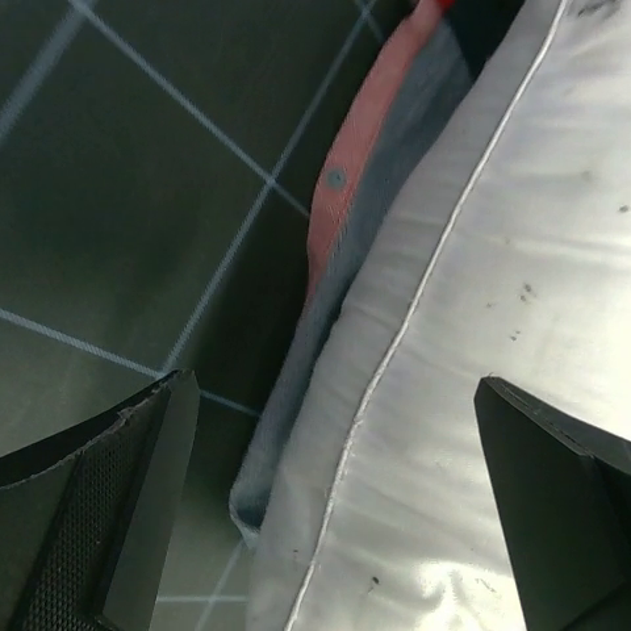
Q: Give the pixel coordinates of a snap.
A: (335,178)
